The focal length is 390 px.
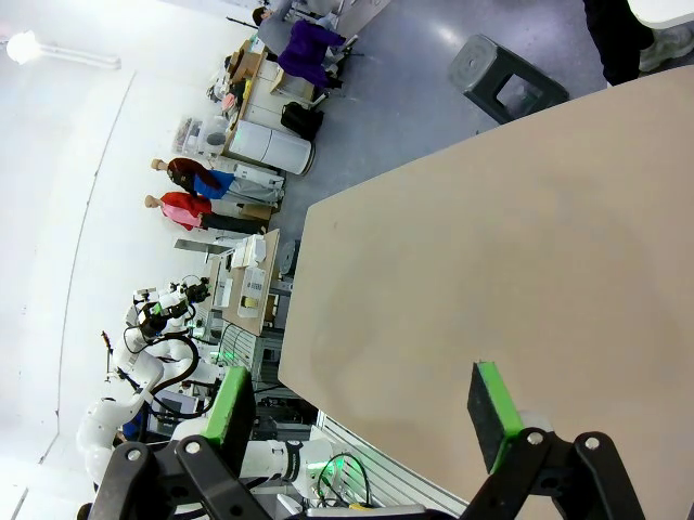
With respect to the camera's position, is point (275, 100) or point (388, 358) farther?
point (275, 100)

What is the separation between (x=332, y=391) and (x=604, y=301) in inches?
26.66

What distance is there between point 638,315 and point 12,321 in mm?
5770

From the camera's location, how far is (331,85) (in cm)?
360.3

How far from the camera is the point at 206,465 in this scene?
85 millimetres

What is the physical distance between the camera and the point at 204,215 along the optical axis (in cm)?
456.0

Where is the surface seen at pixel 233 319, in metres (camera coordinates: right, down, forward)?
(-0.691, 0.325, 2.284)

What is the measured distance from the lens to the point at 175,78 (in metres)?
4.71

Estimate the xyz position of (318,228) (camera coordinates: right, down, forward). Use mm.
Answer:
(-95, -115, 1216)

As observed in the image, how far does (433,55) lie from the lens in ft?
7.93

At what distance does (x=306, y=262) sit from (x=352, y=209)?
29.3 cm

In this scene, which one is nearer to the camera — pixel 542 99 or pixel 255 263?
pixel 542 99

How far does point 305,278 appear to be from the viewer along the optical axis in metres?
1.22

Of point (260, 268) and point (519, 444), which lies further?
point (260, 268)

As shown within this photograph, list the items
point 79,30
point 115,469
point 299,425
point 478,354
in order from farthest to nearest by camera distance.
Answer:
point 79,30 → point 299,425 → point 478,354 → point 115,469

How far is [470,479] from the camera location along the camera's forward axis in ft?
1.64

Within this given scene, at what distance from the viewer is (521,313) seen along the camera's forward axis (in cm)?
50.3

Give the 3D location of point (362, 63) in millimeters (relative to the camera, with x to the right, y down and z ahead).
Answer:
(136, -1967, 3496)

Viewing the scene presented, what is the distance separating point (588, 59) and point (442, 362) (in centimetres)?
152.3

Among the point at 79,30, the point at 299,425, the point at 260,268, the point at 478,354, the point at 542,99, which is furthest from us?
the point at 79,30

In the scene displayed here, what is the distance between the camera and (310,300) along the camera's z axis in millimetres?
1141

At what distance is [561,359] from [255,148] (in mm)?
3914

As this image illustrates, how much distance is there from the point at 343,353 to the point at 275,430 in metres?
1.73
